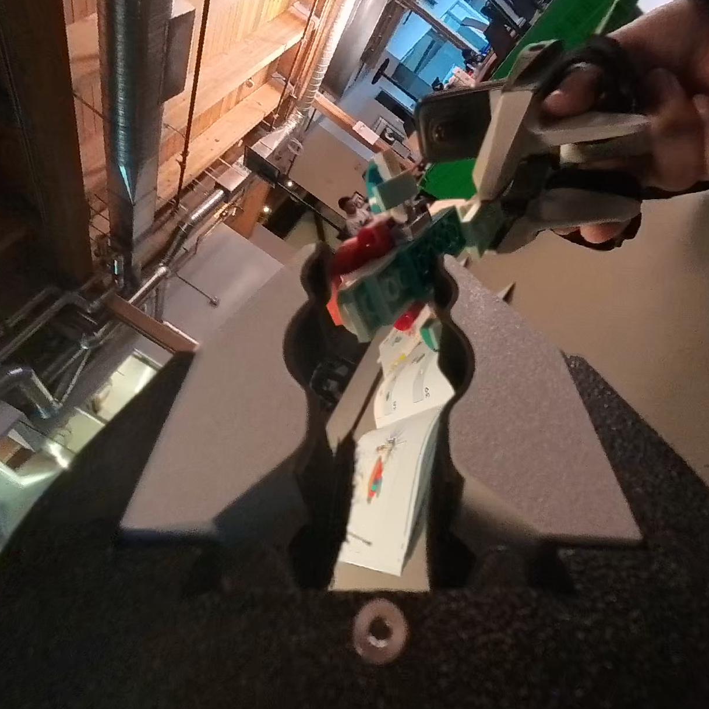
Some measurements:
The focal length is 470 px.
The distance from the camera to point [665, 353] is 0.20 m.
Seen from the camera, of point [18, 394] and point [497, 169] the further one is point [18, 394].
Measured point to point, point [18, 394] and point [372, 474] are 5.69 m apart.
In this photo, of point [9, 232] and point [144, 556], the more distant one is point [9, 232].
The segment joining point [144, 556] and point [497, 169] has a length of 0.16 m.
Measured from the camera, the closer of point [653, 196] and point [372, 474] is point [653, 196].
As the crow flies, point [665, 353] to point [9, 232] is 4.87 m.
